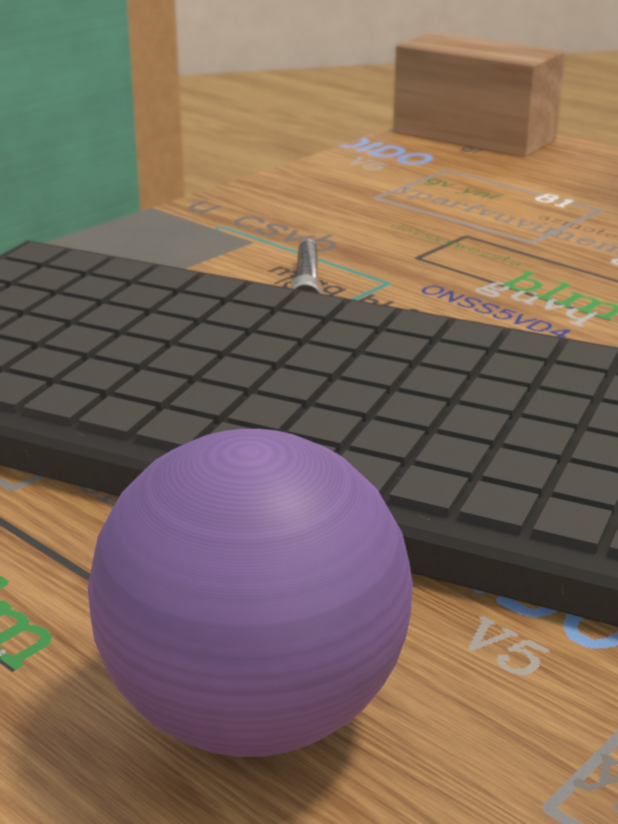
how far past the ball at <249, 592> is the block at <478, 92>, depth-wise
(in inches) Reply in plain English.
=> The difference in camera distance, the block at <478, 92> minus the ball at <249, 592>, is 16.0 inches.
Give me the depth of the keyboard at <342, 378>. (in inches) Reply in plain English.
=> The camera is separated from the keyboard at <342, 378> by 15.2 inches.
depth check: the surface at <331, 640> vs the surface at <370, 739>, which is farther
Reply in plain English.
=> Of the two, the surface at <331, 640> and the surface at <370, 739>, the farther is the surface at <370, 739>.
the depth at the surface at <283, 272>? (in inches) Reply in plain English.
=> The camera is separated from the surface at <283, 272> by 19.8 inches.
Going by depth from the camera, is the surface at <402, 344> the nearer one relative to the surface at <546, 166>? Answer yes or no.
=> Yes.
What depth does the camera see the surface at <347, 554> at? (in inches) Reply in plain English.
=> From the lens, the surface at <347, 554> is about 9.4 inches away.
